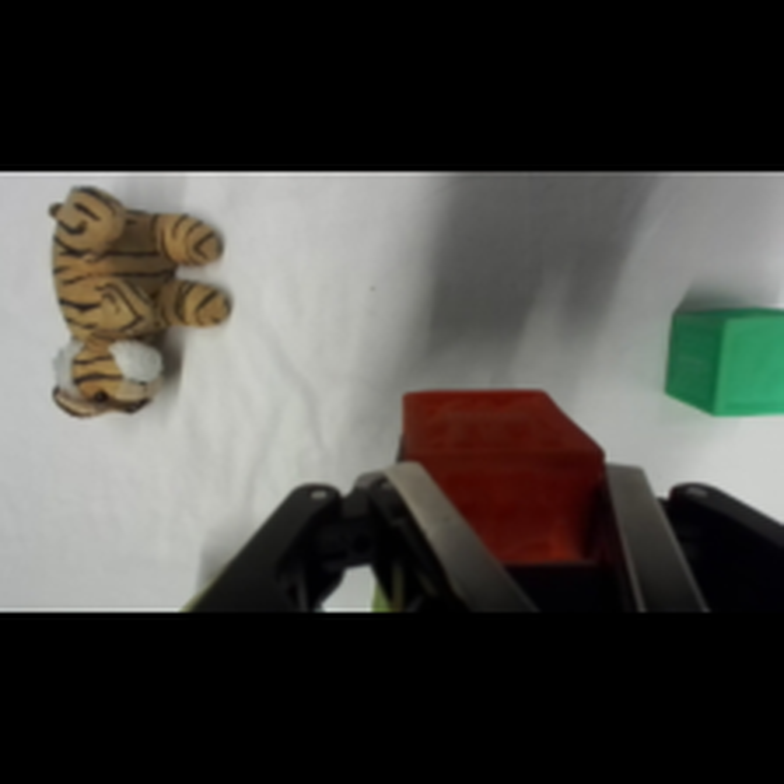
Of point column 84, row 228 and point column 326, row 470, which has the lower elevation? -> The one that's lower is point column 326, row 470.
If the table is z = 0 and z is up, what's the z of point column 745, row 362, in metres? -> Point column 745, row 362 is 0.050 metres above the table.
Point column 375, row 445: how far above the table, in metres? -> Measured up from the table, point column 375, row 445 is at 0.000 metres.
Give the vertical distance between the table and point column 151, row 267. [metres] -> Point column 151, row 267 is 0.024 metres above the table.
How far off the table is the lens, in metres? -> The camera is 0.293 metres above the table.
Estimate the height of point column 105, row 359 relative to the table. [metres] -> Relative to the table, the height of point column 105, row 359 is 0.052 metres.
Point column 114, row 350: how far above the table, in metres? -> Point column 114, row 350 is 0.050 metres above the table.
